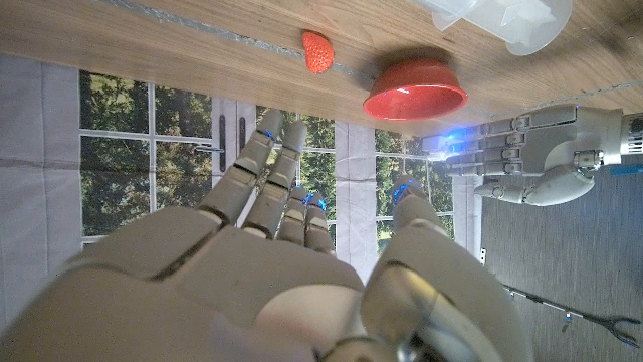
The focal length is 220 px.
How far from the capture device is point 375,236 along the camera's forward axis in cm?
72.4

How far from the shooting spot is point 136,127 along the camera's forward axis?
47.3 cm

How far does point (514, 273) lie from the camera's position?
1585 millimetres

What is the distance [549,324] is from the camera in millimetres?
1405

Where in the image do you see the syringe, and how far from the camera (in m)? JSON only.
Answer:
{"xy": [499, 20], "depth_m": 0.203}

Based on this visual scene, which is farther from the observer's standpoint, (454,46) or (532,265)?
(532,265)

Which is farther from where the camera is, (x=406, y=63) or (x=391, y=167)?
(x=391, y=167)

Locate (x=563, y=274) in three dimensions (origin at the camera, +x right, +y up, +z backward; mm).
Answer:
(1460, -481, -1381)

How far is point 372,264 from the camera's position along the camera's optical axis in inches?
28.29

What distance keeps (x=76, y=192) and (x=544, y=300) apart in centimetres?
222.9

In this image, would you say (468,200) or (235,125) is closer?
(235,125)

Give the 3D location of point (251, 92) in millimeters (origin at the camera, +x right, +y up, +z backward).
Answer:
(-160, 195, -490)

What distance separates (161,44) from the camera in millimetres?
330

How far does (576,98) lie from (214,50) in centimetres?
67.1

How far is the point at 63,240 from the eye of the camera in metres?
0.430

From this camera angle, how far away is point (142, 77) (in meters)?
0.447

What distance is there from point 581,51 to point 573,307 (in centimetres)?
172.5

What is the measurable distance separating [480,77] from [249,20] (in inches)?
14.67
